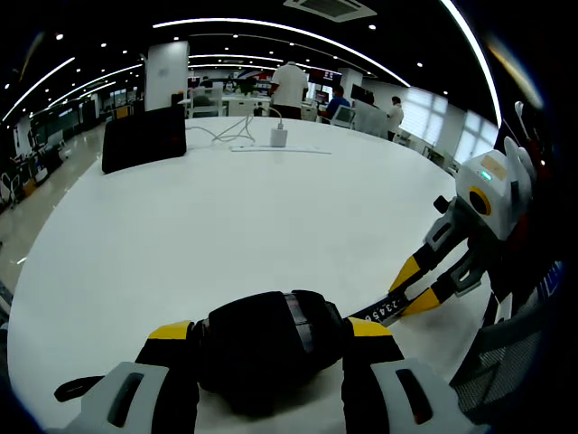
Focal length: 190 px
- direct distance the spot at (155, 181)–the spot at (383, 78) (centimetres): 683.4
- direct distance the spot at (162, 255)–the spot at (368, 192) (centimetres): 34.9
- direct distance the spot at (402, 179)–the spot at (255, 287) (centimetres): 48.4
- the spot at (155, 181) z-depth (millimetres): 280
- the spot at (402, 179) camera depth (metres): 0.434
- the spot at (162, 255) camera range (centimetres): 17.7
